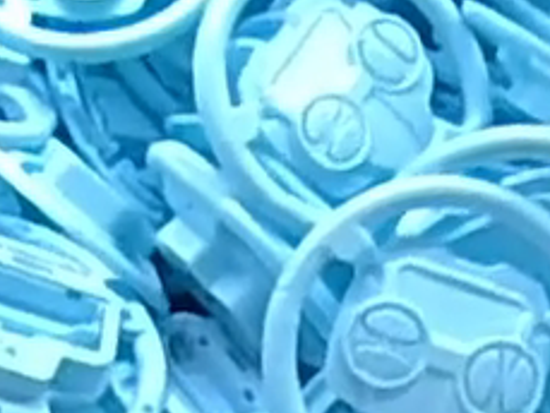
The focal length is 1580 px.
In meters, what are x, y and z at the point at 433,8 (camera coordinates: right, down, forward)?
(0.054, -0.067, 0.536)

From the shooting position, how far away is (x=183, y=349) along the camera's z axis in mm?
535

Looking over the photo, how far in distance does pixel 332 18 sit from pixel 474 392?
13.7cm

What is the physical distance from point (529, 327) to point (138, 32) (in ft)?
0.59

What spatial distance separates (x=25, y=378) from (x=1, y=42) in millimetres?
135

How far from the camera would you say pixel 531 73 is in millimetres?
522

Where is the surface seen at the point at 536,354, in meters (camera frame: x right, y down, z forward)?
(0.079, 0.045, 0.473)

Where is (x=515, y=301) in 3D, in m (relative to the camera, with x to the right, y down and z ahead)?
(0.073, 0.029, 0.475)

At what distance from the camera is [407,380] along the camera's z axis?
0.47 m

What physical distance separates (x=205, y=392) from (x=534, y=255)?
120mm

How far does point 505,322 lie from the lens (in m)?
0.47

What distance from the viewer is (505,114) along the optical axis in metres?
0.54

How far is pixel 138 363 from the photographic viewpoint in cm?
50.8

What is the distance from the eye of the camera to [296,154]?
19.66 inches

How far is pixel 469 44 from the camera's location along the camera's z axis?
538 mm

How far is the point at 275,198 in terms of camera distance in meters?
0.49
